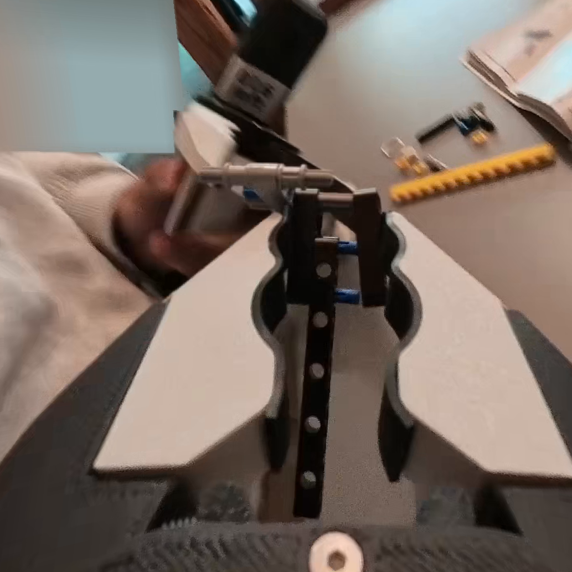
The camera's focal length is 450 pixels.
Q1. Depth reading at the grey table at (555,298)? In mm, please. Reply in plain English.
A1. Relative to the camera, the grey table at (555,298) sits at a depth of 186 mm.

Q2. Depth reading at the long yellow beam at (472,174)? In mm, please. Reply in plain English.
A2. Relative to the camera, the long yellow beam at (472,174) sits at a depth of 257 mm.

Q3. Depth reading at the spot at pixel (370,9)? In mm, please. Reply in plain English.
A3. Relative to the camera, the spot at pixel (370,9) sits at a depth of 600 mm.

Q4. Depth reading at the small Lego sub-assembly at (317,355)? In mm, please. Reply in plain English.
A4. Relative to the camera, the small Lego sub-assembly at (317,355) sits at a depth of 140 mm.

Q5. Depth reading at the spot at pixel (346,288)? In mm, please. Reply in plain English.
A5. Relative to the camera, the spot at pixel (346,288) sits at a depth of 282 mm.

Q6. Depth reading at the spot at pixel (469,435)? In mm, please. Reply in plain English.
A6. Relative to the camera, the spot at pixel (469,435) sits at a depth of 67 mm.

